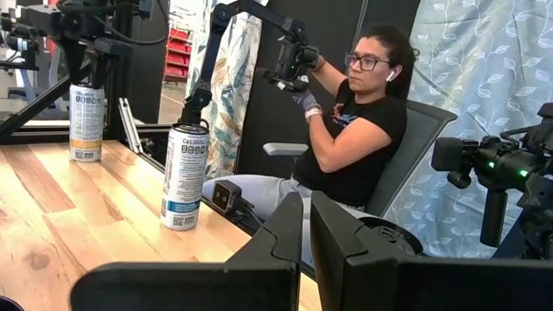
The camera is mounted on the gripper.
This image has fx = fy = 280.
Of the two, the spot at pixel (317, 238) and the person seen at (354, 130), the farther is the person seen at (354, 130).
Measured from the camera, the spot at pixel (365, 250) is 62 mm away.
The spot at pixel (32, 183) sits 462 mm from the camera.
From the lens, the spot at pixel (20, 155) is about 542 mm away.
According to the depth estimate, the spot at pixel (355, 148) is 803 mm from the camera.
